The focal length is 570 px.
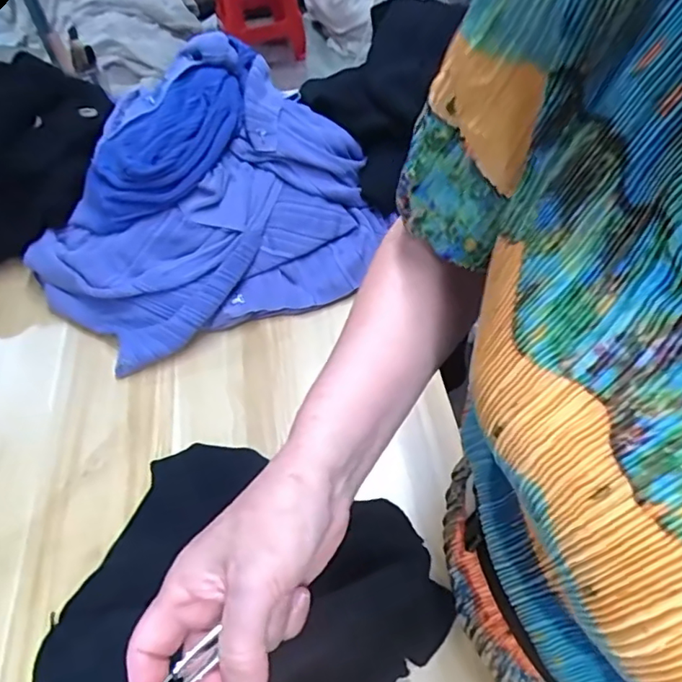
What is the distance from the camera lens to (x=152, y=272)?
69.5 cm

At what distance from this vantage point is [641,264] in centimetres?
19.5

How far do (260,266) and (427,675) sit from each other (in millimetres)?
479

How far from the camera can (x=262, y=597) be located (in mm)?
233

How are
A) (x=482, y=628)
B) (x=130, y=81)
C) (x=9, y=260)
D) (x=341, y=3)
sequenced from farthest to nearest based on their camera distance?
(x=341, y=3) → (x=130, y=81) → (x=9, y=260) → (x=482, y=628)

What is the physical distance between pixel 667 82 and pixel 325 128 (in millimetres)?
630

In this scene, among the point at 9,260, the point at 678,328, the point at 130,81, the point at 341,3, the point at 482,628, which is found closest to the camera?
the point at 678,328

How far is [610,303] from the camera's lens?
0.670 feet

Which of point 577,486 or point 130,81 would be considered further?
point 130,81

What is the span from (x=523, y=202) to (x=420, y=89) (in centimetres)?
58.1

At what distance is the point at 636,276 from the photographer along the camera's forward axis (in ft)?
0.648

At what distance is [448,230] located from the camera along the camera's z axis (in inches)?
11.71

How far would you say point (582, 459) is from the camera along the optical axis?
201 millimetres

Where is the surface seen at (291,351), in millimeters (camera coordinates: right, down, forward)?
(-62, 13, 707)

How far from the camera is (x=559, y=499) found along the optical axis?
0.208 m

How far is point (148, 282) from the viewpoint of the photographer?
27.00 inches

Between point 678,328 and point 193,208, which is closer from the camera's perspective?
point 678,328

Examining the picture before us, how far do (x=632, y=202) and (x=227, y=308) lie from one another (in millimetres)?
560

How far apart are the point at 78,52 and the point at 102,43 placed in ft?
5.032

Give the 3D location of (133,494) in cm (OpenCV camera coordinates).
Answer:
(-22.0, 16.4, 60.3)

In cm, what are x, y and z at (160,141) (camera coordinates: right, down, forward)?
(-22.3, -24.6, 70.1)

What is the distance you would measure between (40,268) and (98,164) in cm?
15.4
